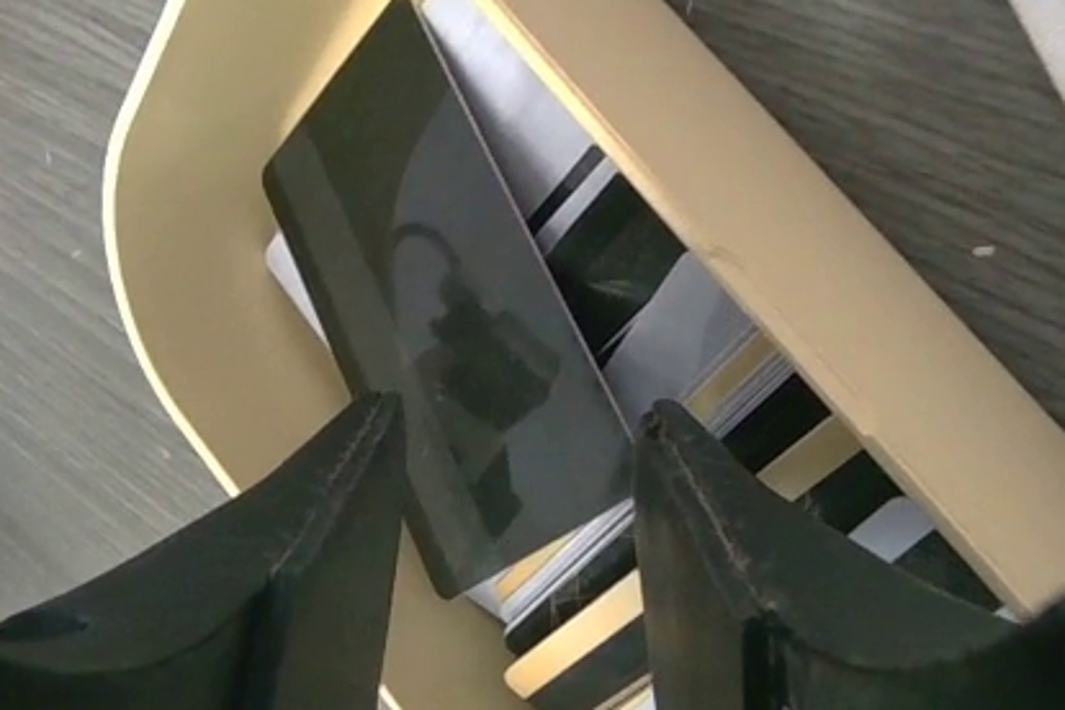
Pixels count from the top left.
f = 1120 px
The longest side of the dark grey VIP card near column 438, row 304 is approximately 8.0 centimetres.
